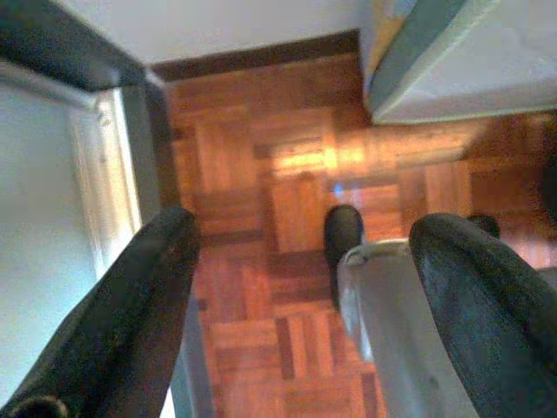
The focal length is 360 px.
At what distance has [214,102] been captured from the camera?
24.60 inches

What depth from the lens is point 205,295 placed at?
0.657m

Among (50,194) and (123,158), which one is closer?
(50,194)

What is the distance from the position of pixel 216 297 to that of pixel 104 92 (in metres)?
0.394

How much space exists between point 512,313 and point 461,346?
1.9cm

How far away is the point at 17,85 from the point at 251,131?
33.7 centimetres

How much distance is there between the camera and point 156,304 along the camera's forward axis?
0.218 feet

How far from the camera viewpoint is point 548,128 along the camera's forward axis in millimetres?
590

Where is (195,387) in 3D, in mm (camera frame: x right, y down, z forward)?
(-150, 321, 615)

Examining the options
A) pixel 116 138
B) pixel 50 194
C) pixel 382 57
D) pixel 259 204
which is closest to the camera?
pixel 382 57

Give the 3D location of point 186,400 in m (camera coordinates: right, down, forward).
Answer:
(-0.162, 0.335, 0.601)

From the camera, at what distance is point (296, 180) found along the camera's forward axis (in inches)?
24.70

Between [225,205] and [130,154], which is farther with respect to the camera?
[225,205]

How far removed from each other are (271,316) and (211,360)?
14.8 cm

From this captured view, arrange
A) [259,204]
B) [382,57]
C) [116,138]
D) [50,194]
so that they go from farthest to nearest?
[259,204], [116,138], [50,194], [382,57]

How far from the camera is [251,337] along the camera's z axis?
66.0 cm

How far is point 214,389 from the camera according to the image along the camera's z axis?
2.224ft

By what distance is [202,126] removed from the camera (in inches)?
24.80

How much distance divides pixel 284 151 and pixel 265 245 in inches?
6.83

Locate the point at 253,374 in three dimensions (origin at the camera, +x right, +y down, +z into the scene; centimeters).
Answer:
(-5.1, 32.3, 66.9)

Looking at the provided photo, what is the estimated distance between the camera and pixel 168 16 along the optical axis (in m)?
0.419

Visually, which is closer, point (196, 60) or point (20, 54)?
point (20, 54)

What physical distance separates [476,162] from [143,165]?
1.833 feet
